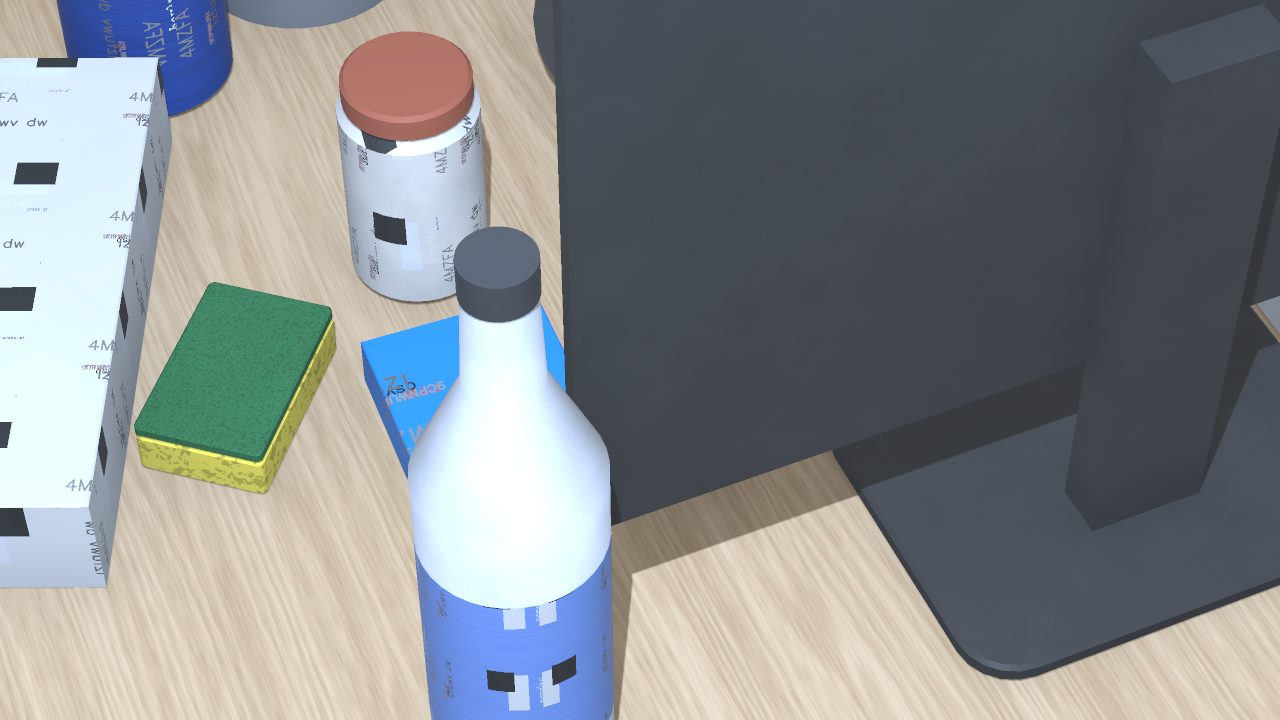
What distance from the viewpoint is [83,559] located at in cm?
128.8

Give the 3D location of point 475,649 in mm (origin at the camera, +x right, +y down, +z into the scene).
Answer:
(-63, 111, 1132)

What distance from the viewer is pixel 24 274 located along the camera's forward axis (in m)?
1.35

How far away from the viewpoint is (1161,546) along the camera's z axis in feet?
4.28

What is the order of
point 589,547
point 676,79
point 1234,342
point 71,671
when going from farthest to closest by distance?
1. point 1234,342
2. point 71,671
3. point 589,547
4. point 676,79

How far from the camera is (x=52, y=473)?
4.175ft

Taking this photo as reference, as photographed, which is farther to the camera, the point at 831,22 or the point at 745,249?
the point at 745,249

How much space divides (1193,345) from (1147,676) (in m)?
0.15

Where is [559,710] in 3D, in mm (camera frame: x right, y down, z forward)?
(-32, 138, 1164)

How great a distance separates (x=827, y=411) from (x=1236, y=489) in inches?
8.90

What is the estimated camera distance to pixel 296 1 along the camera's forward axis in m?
1.53

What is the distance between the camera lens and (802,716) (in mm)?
1257

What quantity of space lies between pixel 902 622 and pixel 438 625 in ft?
0.81

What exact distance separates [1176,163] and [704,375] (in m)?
0.20

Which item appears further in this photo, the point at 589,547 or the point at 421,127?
the point at 421,127

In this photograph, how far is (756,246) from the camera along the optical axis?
1.12 meters

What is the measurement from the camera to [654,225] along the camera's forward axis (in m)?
1.08

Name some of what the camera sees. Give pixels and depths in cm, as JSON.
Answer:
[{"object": "jar", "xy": [410, 161], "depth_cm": 134.1}]
